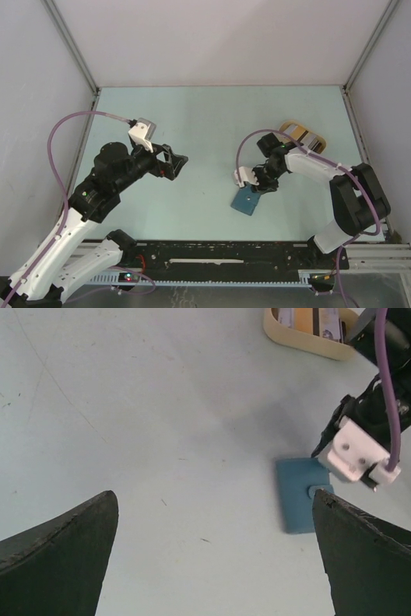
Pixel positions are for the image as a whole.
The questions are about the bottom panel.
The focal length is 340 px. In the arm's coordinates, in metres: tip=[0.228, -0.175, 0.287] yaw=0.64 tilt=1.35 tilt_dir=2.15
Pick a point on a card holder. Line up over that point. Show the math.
Card holder: at (298, 495)
Going straight down, the gripper lands at: (159, 575)
Error right in the picture ≈ 0.180 m
Error up in the picture ≈ 0.106 m
Picture right, in the arm's axes = (cos(yaw), sin(yaw)) = (cos(0.64), sin(0.64)) = (0.802, 0.597)
Picture up, in the arm's axes = (-sin(yaw), cos(yaw)) = (-0.597, 0.802)
Move = error right × picture right + error up × picture up = 0.180 × (0.802, 0.597) + 0.106 × (-0.597, 0.802) = (0.081, 0.192) m
New position = tip + move = (0.228, -0.175) + (0.081, 0.192) = (0.309, 0.017) m
Length of the move = √(0.081² + 0.192²) = 0.208 m
Already lined up (within 0.02 m)? 0.208 ≥ 0.02, so no
